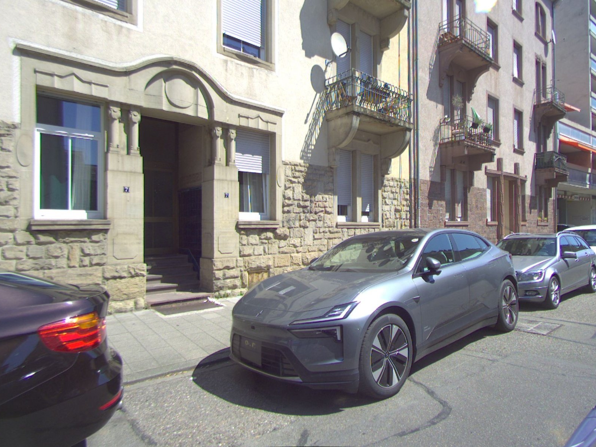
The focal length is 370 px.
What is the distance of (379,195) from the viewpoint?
11.3 metres

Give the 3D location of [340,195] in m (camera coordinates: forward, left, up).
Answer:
(10.50, -1.21, 0.77)

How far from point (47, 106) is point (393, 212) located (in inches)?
360

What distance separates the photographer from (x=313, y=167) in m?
9.55

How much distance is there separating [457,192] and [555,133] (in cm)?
1273

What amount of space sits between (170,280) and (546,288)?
24.3 feet

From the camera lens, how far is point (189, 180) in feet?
29.2

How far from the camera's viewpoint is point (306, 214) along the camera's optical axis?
9.40m

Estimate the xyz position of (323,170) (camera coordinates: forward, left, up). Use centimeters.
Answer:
(979, -67, 137)

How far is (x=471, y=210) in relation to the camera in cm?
1505

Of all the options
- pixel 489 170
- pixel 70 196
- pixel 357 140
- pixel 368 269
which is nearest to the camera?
pixel 368 269

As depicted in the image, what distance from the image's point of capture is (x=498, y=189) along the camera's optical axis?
1678 cm

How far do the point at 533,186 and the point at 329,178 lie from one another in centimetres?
1538

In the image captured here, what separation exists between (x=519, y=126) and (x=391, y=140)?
478 inches

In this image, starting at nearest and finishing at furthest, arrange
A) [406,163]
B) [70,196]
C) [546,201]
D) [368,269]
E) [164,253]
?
[368,269] → [70,196] → [164,253] → [406,163] → [546,201]

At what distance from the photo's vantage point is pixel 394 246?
5511 mm

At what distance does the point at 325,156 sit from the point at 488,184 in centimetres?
995

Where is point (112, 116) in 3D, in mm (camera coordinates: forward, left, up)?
(6709, 3296, 1840)

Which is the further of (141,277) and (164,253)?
(164,253)

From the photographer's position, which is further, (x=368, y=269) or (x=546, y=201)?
(x=546, y=201)

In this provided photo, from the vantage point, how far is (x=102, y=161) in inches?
268

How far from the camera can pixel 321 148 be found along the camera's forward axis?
978cm

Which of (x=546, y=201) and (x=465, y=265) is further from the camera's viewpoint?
(x=546, y=201)
